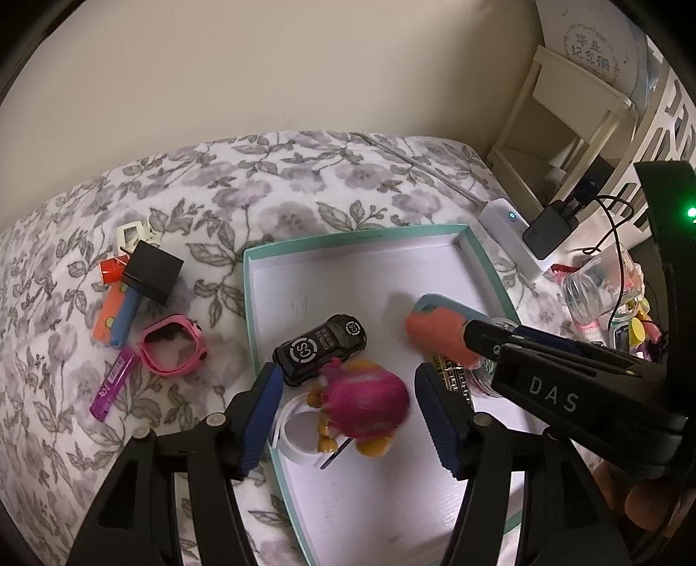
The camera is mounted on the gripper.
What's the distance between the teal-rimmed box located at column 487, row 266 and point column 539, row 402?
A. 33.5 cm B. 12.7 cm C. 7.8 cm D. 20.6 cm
D
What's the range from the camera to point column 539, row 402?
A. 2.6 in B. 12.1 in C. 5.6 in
A
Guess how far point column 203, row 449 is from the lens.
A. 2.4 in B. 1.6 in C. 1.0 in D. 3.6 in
A
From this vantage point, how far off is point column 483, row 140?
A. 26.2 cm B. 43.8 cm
B
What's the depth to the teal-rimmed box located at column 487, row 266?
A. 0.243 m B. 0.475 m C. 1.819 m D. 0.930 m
A
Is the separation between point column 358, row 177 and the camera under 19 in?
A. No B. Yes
B
